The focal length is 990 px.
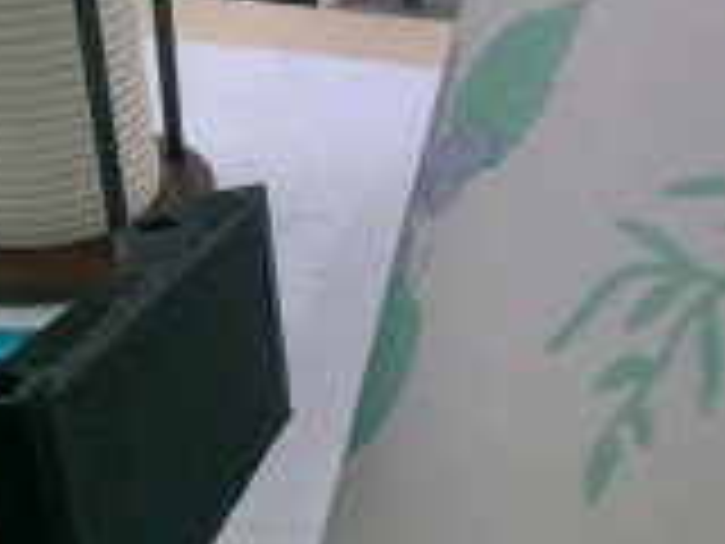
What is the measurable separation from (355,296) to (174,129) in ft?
0.349

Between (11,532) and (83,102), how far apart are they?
0.953 ft

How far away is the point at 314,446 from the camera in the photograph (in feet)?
0.990

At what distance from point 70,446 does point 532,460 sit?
0.029 meters

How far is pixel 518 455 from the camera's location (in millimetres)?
65

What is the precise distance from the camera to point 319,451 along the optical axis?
0.300 meters

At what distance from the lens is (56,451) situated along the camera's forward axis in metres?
0.068

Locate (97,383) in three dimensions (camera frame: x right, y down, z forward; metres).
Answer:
(-0.017, 0.007, 0.073)

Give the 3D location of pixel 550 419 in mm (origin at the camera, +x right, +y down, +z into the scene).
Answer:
(12, 10, 64)

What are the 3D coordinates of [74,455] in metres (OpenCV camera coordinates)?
(-0.018, 0.012, 0.070)

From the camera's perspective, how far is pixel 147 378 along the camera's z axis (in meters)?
0.079

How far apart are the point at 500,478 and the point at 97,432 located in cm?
2.7

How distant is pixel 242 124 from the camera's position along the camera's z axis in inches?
18.40

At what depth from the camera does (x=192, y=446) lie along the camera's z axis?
8.5 centimetres

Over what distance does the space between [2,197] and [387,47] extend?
260 mm

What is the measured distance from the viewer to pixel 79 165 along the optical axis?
0.354 meters

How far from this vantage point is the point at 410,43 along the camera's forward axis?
57.0 cm
